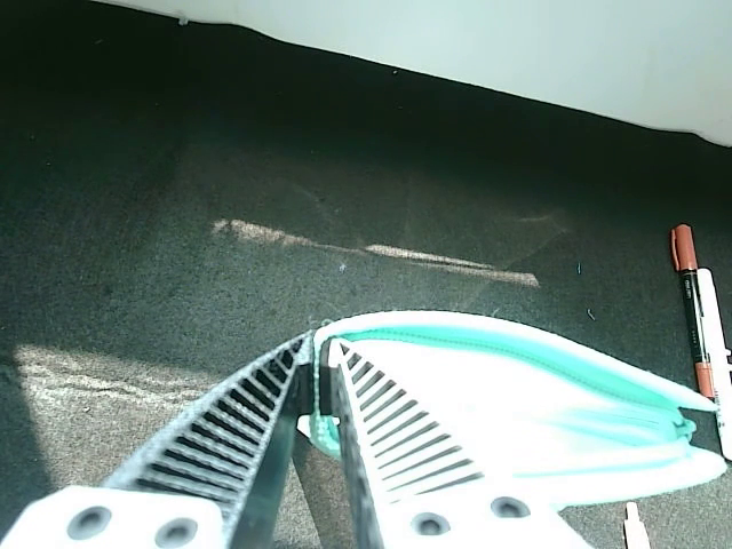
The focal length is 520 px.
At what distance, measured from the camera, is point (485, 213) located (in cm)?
34.7

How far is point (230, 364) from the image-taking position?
0.301 metres

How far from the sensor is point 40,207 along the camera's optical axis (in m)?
0.322

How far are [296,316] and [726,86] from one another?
13.18 inches

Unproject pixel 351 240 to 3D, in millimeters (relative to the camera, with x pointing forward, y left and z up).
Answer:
(332, 10, 23)

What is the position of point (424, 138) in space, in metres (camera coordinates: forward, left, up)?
(0.362, -0.040, 0.097)

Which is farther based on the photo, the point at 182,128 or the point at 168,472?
the point at 182,128

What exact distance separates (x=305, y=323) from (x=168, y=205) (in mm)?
117

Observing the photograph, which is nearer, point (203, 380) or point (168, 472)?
point (168, 472)

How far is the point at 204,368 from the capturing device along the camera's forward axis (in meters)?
0.299

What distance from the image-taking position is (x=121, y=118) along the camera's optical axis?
1.140 feet

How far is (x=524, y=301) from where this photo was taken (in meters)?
0.329

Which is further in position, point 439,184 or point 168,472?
point 439,184

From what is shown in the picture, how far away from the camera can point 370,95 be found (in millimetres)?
370

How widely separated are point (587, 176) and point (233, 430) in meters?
0.336

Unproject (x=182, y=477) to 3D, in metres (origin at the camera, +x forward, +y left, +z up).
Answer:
(0.084, 0.030, -0.032)

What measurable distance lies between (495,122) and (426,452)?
324mm

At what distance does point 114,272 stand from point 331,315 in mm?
133

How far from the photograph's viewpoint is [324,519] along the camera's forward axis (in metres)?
0.278

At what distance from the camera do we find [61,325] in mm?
300

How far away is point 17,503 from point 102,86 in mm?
263
